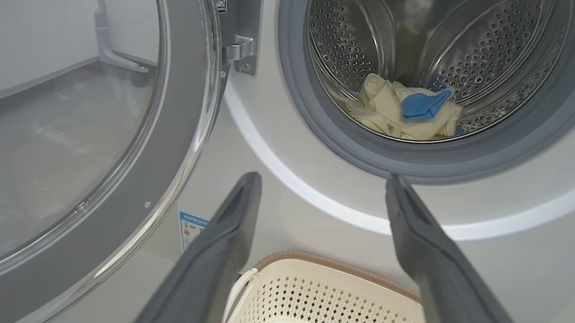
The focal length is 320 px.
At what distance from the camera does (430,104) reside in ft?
1.589

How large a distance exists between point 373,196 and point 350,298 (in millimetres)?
184

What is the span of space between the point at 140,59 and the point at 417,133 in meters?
0.405

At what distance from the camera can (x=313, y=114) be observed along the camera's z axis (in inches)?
15.54

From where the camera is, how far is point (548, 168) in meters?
0.334

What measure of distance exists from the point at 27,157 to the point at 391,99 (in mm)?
458

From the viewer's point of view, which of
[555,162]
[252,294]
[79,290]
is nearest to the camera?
[79,290]

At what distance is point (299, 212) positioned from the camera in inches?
18.08

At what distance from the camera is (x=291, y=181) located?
445 mm

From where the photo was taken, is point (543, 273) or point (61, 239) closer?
point (61, 239)

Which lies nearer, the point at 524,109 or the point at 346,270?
the point at 524,109

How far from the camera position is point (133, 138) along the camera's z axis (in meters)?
0.282

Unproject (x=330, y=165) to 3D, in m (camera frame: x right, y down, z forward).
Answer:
(0.057, 0.005, 0.427)

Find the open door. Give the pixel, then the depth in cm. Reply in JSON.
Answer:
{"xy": [31, 123], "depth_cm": 21.2}

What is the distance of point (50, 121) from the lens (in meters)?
0.221

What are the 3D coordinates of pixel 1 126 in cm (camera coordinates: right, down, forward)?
(-16.7, -2.1, 19.9)

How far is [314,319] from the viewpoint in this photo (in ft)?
1.778

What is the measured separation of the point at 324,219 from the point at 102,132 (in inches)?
11.52
